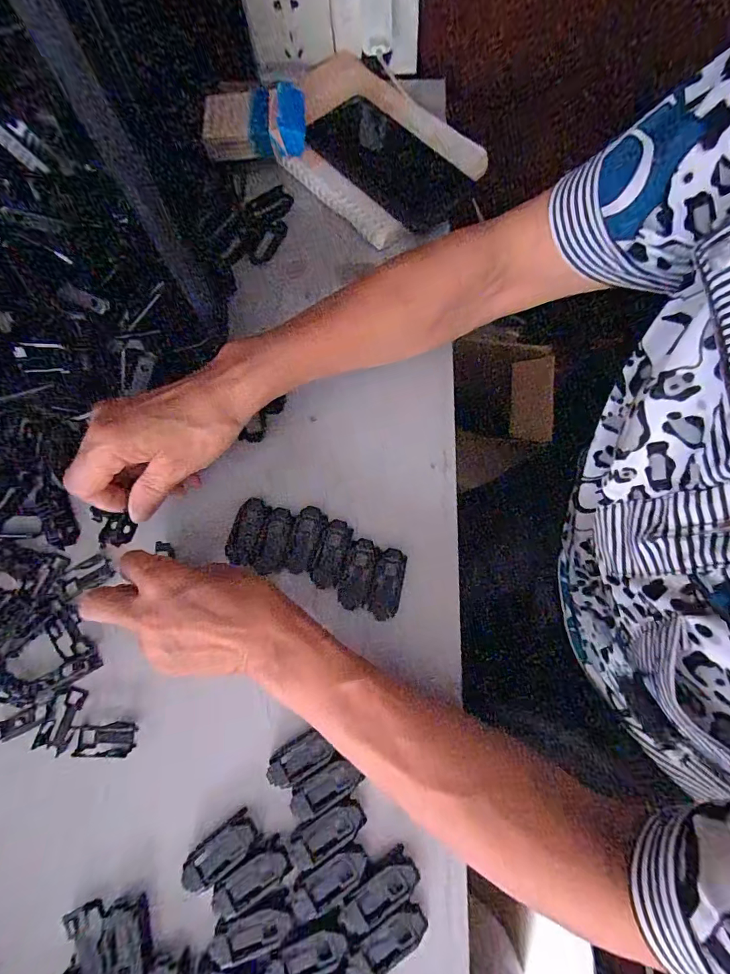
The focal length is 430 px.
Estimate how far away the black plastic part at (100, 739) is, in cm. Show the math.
Edges: (76, 739), (136, 740)
True size ≈ 4.1 cm
Size in pixels = √((136 − 76)² + (740 − 739)²) = 60 px
Distance from the camera = focal length × true size ÷ size in pixels = 430 × 4.1 ÷ 60 = 29.4 cm
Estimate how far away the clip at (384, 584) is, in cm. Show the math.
Edges: (395, 548), (379, 621)
True size ≈ 5.5 cm
Size in pixels = √((395 − 379)² + (621 − 548)²) = 75 px
Distance from the camera = focal length × true size ÷ size in pixels = 430 × 5.5 ÷ 75 = 31.5 cm
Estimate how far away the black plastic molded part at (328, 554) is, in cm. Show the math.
Edges: (344, 521), (319, 588)
True size ≈ 5.5 cm
Size in pixels = √((344 − 319)² + (588 − 521)²) = 72 px
Distance from the camera = focal length × true size ÷ size in pixels = 430 × 5.5 ÷ 72 = 32.8 cm
